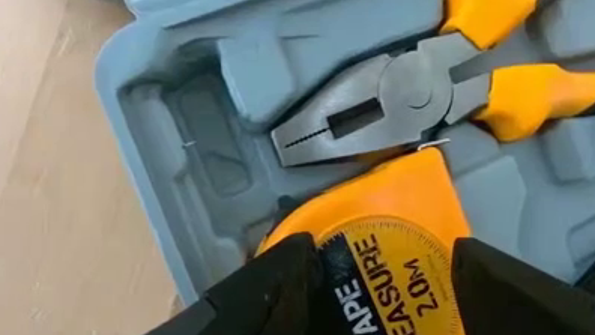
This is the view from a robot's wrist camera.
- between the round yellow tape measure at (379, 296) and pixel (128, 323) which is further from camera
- Farther: pixel (128, 323)
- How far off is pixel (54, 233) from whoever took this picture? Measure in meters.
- Close to 0.122 m.
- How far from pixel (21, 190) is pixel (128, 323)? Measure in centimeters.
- Just about 4.1 cm.
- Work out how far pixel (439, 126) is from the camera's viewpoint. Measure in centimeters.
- Pixel (439, 126) sits about 11.3 cm away.
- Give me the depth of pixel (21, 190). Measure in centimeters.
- About 12.2 cm from the camera.
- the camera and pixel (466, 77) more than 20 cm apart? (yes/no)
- No.
